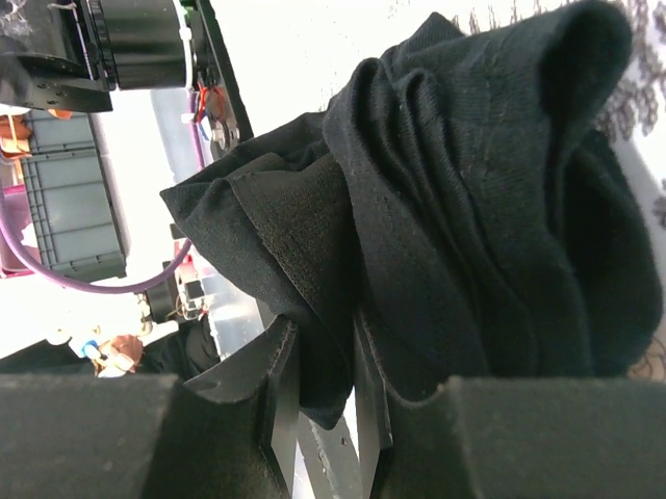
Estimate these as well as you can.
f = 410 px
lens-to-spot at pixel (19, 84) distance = 24.2 centimetres
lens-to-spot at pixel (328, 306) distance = 11.4 centimetres
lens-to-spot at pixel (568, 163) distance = 7.2 centimetres
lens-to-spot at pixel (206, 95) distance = 30.1 centimetres
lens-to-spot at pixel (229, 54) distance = 24.3 centimetres
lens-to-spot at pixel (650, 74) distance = 6.0 centimetres
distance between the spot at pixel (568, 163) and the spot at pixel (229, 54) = 22.6 centimetres
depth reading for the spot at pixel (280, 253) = 11.0 centimetres
